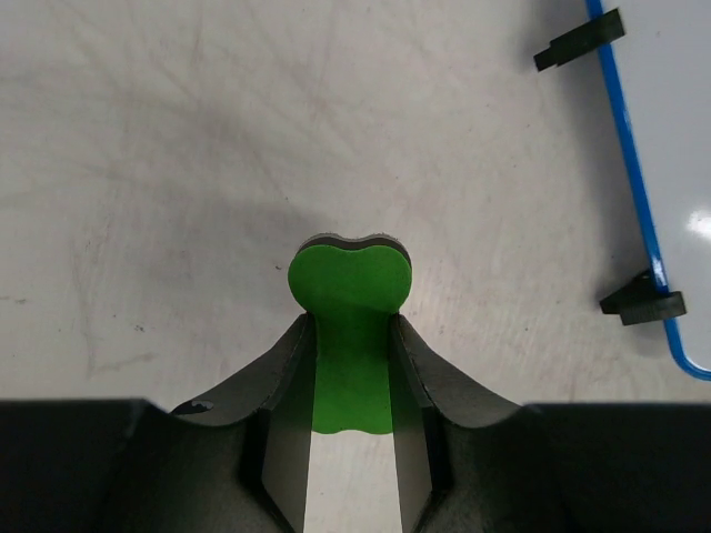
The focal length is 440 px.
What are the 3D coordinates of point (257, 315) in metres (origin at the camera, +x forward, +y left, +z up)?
(0.218, 0.051, -0.021)

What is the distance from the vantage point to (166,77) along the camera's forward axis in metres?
0.199

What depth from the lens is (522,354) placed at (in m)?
0.254

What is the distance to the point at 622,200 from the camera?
25.9 centimetres

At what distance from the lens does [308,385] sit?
0.107 metres

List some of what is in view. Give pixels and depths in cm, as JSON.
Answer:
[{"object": "green eraser block", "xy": [348, 291], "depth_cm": 14.3}]

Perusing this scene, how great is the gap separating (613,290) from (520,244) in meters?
0.071

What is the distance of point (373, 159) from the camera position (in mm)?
224

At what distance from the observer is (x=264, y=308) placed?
0.717 feet

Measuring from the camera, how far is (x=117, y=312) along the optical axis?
0.204 metres

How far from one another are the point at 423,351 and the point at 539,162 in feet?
0.598

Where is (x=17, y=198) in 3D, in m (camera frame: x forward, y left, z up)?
(0.191, 0.151, 0.033)

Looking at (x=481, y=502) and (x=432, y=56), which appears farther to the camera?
(x=432, y=56)

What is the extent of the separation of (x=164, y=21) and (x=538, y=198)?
210mm

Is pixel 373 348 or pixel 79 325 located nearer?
pixel 373 348

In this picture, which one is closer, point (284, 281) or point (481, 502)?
point (481, 502)

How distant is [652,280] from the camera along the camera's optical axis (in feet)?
0.826

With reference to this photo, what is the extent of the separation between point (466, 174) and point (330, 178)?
7.4cm
